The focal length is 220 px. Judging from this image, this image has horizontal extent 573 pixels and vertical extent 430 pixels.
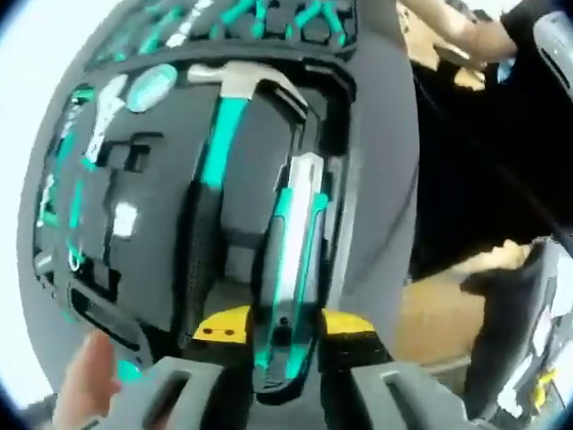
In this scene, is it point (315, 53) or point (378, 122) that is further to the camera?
point (378, 122)

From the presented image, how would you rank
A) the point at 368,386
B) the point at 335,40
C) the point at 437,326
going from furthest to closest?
the point at 437,326 → the point at 335,40 → the point at 368,386

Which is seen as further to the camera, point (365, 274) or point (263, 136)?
point (365, 274)

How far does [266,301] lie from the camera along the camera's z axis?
12.2cm

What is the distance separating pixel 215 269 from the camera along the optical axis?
0.131 meters

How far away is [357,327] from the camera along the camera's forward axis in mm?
84

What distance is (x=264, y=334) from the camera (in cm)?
11.9

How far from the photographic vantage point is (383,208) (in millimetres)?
170

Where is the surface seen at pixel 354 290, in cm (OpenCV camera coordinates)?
(5.5, 6.2, 16.3)

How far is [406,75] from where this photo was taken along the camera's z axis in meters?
0.183

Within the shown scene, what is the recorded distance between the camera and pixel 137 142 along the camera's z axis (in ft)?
0.464

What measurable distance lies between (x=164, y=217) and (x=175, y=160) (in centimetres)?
4.0

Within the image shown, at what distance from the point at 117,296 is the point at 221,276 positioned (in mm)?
96

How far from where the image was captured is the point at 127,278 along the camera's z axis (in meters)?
0.126

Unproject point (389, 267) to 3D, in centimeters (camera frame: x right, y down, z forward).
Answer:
(8.8, 4.5, 16.6)

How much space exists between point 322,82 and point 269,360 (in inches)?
8.46

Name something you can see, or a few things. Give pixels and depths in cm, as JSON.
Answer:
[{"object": "hammer", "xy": [230, 101], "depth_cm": 14.1}, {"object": "toolbox", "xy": [248, 193], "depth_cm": 13.2}, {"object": "teal-and-silver utility knife", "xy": [291, 265], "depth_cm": 12.4}]

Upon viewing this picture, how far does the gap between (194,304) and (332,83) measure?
0.198 m
